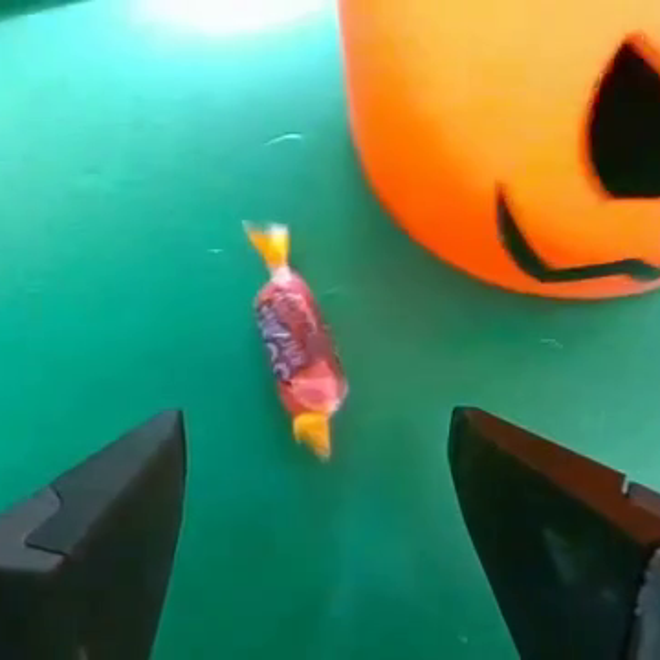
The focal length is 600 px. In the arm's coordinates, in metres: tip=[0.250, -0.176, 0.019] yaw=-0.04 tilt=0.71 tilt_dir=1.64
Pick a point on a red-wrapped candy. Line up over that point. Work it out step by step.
Red-wrapped candy: at (296, 345)
Where the gripper would land: (331, 455)
Error right in the image ≈ -0.007 m
Error up in the image ≈ 0.024 m
Image right, in the arm's axes = (cos(yaw), sin(yaw)) = (cos(-0.04), sin(-0.04)) = (0.999, -0.040)
Image up, in the arm's axes = (-sin(yaw), cos(yaw)) = (0.040, 0.999)
Move = error right * image right + error up * image up = -0.007 * (0.999, -0.040) + 0.024 * (0.040, 0.999) = (-0.006, 0.024) m
Goal = tip + move = (0.250, -0.176) + (-0.006, 0.024) = (0.244, -0.152) m
Distance to move = sqrt((-0.006)^2 + 0.024^2) = 0.025 m
Lined up before the move (within 0.02 m)? 0.025 >= 0.02, so no
